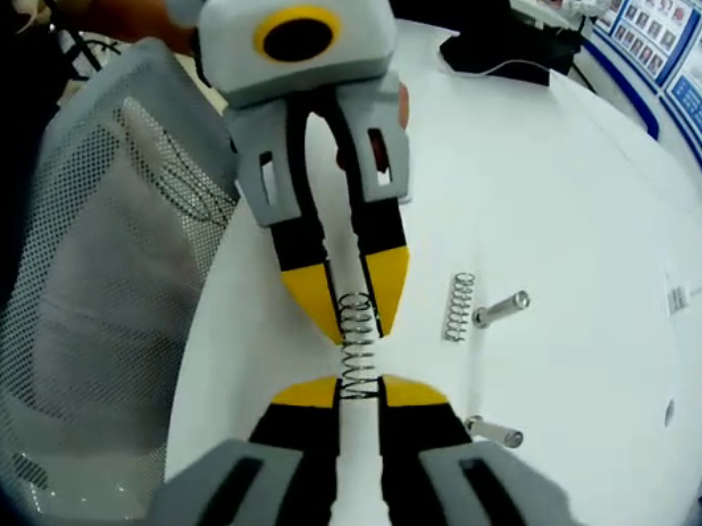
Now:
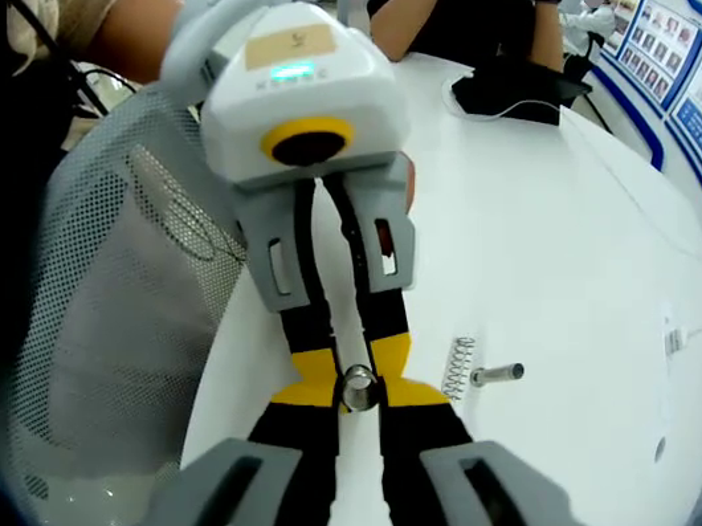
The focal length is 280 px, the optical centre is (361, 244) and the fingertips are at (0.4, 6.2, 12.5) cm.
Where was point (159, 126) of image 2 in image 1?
[154, 78]
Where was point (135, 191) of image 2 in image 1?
[128, 147]
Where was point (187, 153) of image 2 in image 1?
[182, 108]
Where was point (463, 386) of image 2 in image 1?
[465, 325]
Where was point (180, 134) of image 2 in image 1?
[176, 88]
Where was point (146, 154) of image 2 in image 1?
[141, 110]
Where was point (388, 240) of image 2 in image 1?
[382, 150]
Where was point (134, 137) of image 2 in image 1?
[127, 88]
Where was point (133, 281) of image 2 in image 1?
[122, 233]
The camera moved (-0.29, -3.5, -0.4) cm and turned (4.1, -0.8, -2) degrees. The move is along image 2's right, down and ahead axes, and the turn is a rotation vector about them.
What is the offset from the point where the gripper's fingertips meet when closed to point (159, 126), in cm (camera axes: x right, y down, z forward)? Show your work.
Same point in image 1: (154, 78)
Lens distortion: too large to triangulate
Depth by eye ≈ 15.2 cm
Right of the camera ≈ -14.8 cm
Down from the camera ≈ -8.7 cm
Offset = (right, down, depth) − fingertips = (-14.8, -8.7, 15.2) − (0.4, 6.2, 12.5) = (-15.2, -14.9, 2.7) cm
Would the fingertips close on that exact spot? no
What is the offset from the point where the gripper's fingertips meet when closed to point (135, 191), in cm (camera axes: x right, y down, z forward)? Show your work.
Same point in image 1: (128, 147)
Lens distortion: too large to triangulate
Depth by eye ≈ 17.9 cm
Right of the camera ≈ -19.4 cm
Down from the camera ≈ -4.6 cm
Offset = (right, down, depth) − fingertips = (-19.4, -4.6, 17.9) − (0.4, 6.2, 12.5) = (-19.8, -10.8, 5.4) cm
Would the fingertips close on that exact spot? no
